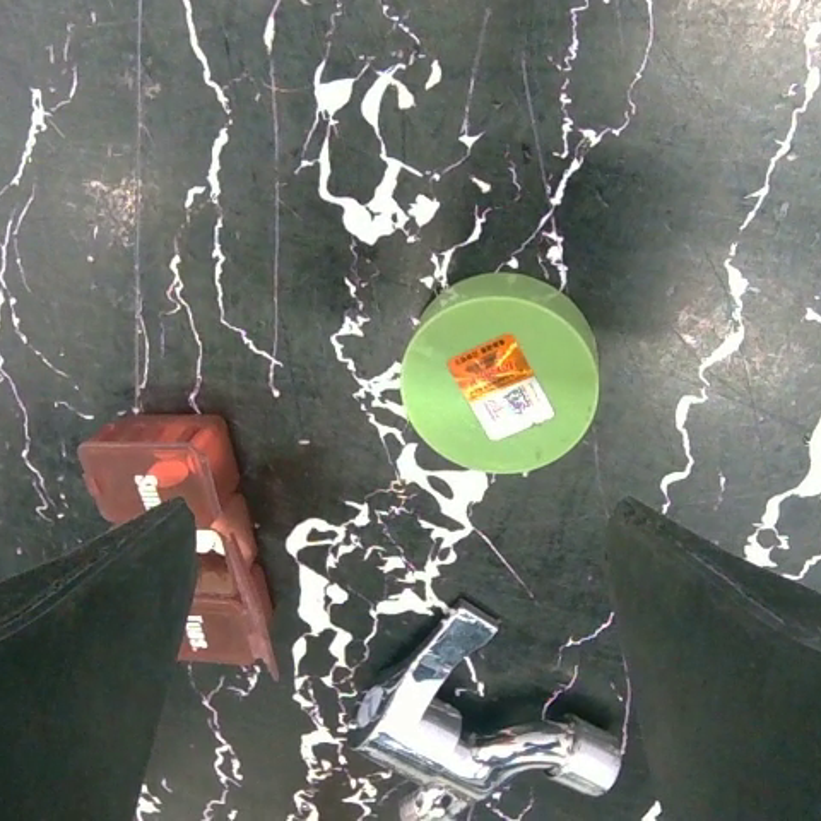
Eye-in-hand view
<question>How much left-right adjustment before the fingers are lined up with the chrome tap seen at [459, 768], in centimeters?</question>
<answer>My estimate is 1.9 cm right.</answer>
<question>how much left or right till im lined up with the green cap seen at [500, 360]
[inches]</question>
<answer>I'd say 1.0 in right.</answer>
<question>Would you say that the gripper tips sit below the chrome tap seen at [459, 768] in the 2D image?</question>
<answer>No.</answer>
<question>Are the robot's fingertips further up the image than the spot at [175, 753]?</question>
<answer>Yes.</answer>
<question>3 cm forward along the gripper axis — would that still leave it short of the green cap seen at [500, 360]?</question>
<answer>Yes.</answer>
